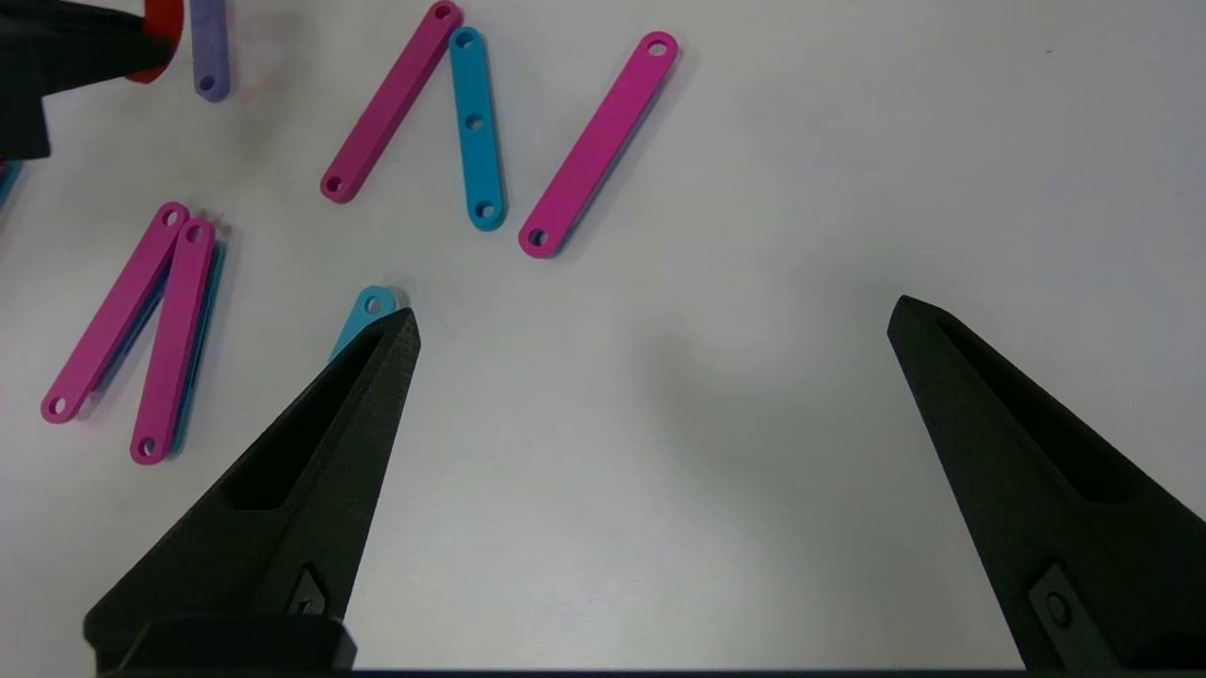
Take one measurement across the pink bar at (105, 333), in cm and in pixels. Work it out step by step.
Physical span ~ 12.9 cm
Edges: (52, 422), (183, 206)
Apparent span = sqrt((183 - 52)**2 + (422 - 206)**2) = 253 px
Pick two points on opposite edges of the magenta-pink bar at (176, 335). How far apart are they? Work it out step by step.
Physical span ~ 12.8 cm
Edges: (148, 463), (202, 219)
Apparent span = sqrt((202 - 148)**2 + (463 - 219)**2) = 250 px
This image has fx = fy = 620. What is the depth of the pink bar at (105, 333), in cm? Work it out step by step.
Depth = focal length * physical span / apparent span = 620 * 12.9 / 253 = 31.6 cm
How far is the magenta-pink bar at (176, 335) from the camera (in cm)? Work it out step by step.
Depth = focal length * physical span / apparent span = 620 * 12.8 / 250 = 31.7 cm
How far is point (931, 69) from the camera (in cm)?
29.0
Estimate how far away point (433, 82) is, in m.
0.333
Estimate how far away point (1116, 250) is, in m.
0.259
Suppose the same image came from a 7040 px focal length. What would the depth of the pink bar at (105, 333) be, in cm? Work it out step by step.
Depth = focal length * physical span / apparent span = 7040 * 12.9 / 253 = 359.0 cm
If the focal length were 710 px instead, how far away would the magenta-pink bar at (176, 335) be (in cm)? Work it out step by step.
Depth = focal length * physical span / apparent span = 710 * 12.8 / 250 = 36.4 cm
